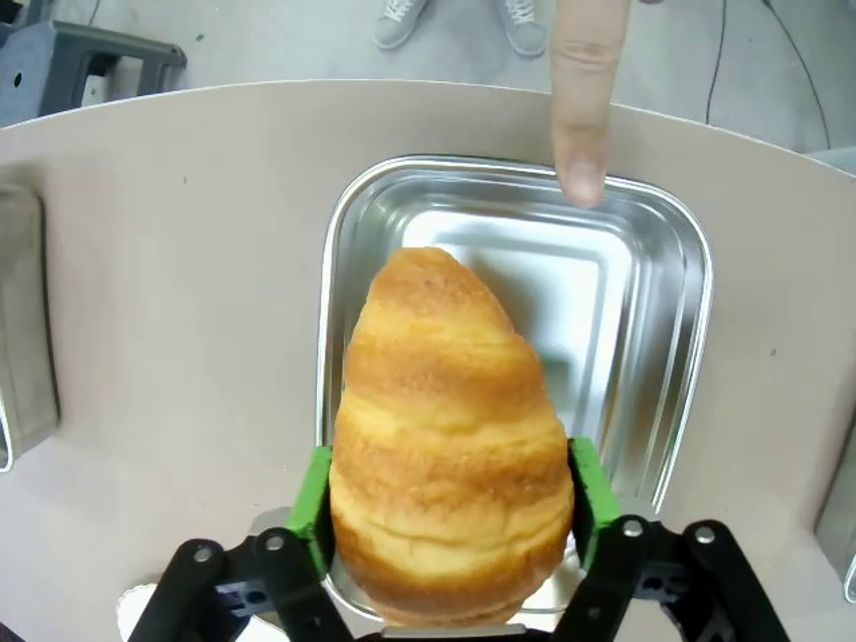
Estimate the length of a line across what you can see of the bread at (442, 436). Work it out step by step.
Physical size ~ 5.5 cm
Edge pixels: (335, 436), (566, 436)
Apparent size = 566 - 335 = 231 px
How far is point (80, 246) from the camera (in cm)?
22.9
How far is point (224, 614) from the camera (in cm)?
8.8
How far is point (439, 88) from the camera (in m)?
0.190
